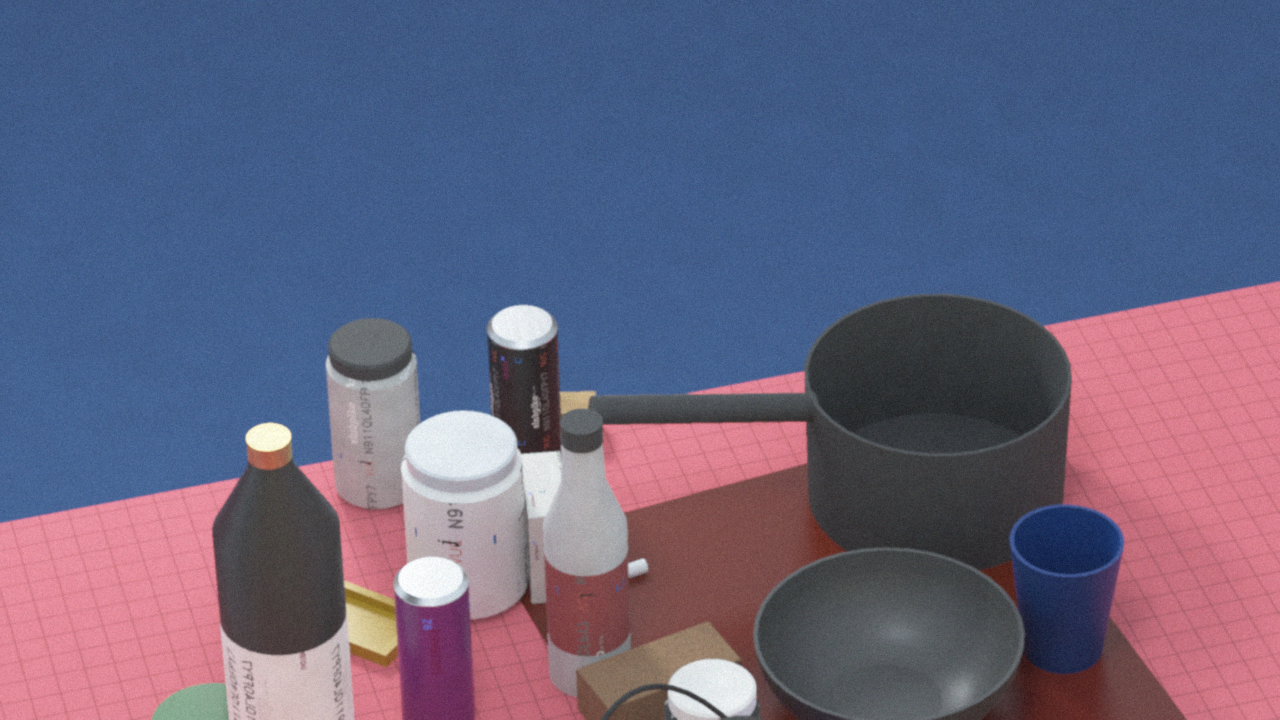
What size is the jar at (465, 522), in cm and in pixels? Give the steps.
True span ≈ 15.1 cm
Endpoints: (459, 411), (470, 615)
Span in pixels = √((470 - 459)² + (615 - 411)²) = 204 px
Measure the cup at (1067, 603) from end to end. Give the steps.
True span ≈ 12.2 cm
Endpoints: (1067, 505), (1067, 673)
Span in pixels = 673 - 505 = 168 px
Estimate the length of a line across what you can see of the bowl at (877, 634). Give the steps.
True span ≈ 19.3 cm
Endpoints: (753, 634), (1023, 634)
Span in pixels = 1023 - 753 = 270 px
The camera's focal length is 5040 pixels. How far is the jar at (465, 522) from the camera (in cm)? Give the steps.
Distance = focal length · true span / span in pixels = 5040 · 15.1 / 204 = 373.1 cm
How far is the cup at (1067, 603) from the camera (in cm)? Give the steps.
Distance = focal length · true span / span in pixels = 5040 · 12.2 / 168 = 366.0 cm
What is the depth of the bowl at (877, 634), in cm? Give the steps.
Distance = focal length · true span / span in pixels = 5040 · 19.3 / 270 = 360.3 cm
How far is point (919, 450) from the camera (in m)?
3.87
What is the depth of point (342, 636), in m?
3.49
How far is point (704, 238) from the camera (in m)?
5.48
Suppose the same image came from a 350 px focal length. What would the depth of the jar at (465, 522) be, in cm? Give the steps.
Distance = focal length · true span / span in pixels = 350 · 15.1 / 204 = 25.9 cm
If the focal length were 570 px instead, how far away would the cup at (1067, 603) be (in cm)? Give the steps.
Distance = focal length · true span / span in pixels = 570 · 12.2 / 168 = 41.4 cm
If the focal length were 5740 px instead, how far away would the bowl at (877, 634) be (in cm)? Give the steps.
Distance = focal length · true span / span in pixels = 5740 · 19.3 / 270 = 410.3 cm
